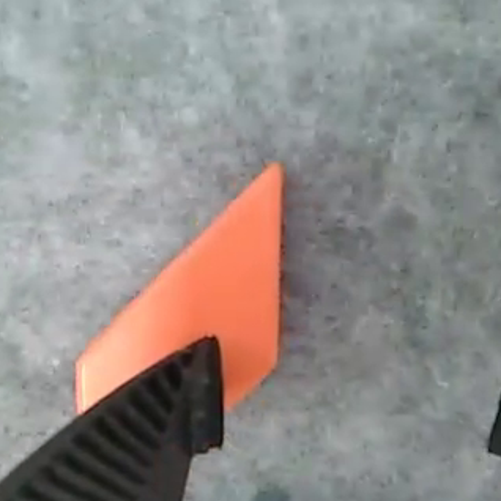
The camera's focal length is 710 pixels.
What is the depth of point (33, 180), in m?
0.13
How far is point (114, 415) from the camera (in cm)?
10.3
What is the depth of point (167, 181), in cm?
12.7
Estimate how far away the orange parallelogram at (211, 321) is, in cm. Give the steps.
Physical span ≈ 2.6 cm
Edges: (160, 270), (265, 375)
Span in the image = √((265 - 160)² + (375 - 270)²) = 148 px
Depth = focal length × physical span / span in the image = 710 × 2.6 / 148 = 12.5 cm
